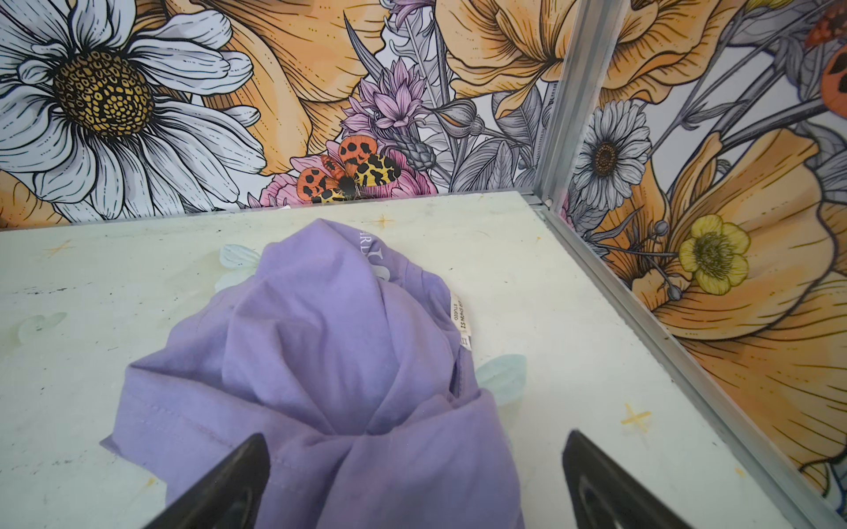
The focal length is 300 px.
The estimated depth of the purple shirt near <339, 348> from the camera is 7.2 inches.
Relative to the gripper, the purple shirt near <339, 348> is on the left.
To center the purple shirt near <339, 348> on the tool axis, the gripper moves 1.8 inches left and 1.2 inches down.
